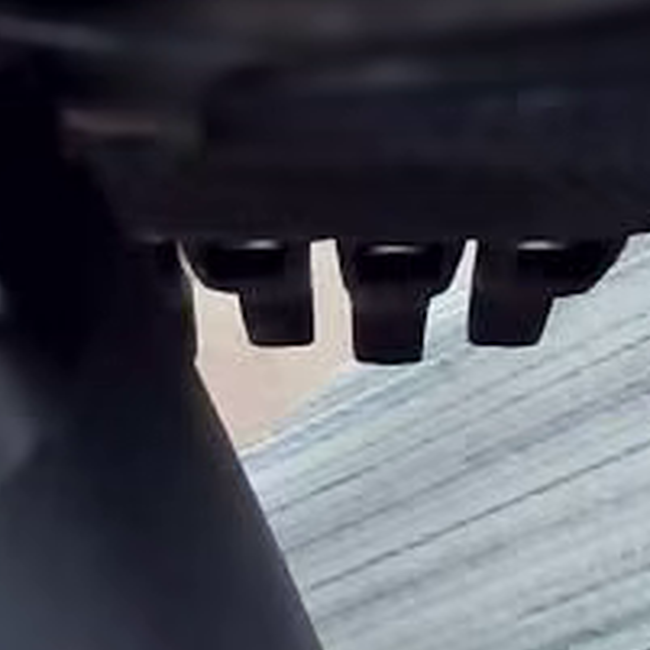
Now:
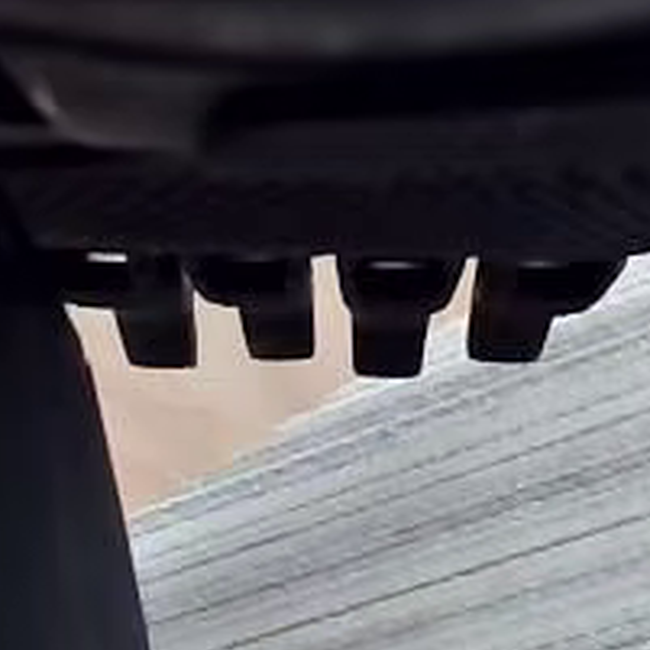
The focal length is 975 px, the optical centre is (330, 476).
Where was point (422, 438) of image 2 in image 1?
[482, 363]
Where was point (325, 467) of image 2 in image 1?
[389, 403]
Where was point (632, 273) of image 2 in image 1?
out of view
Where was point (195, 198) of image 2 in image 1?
on the gripper
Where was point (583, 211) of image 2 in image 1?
on the gripper
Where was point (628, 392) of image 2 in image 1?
out of view
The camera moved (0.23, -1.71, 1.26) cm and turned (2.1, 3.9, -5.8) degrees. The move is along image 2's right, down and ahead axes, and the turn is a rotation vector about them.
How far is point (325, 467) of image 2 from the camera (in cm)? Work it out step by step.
Match in image 1: (389, 403)
Lens distortion: small
With the camera's turn undone = (389, 403) rotated by (-2.1, -3.9, 5.8) degrees = (328, 442)
Shift in y = 442 - 467 = -25 px
Pixels from centre = 442 - 476 = -34 px
Depth = (focal length · move down - pixels from centre · move ahead) / shift = (975 · (-1.71) - (-34) · 1.26) / (-25) = (-1667.25 - (-42.84)) / (-25) = -1624.41 / (-25) = 65.0 cm
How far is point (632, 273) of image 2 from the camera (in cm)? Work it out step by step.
Match in image 1: out of view, so can't triangulate
Depth by eye ≈ 63.1 cm
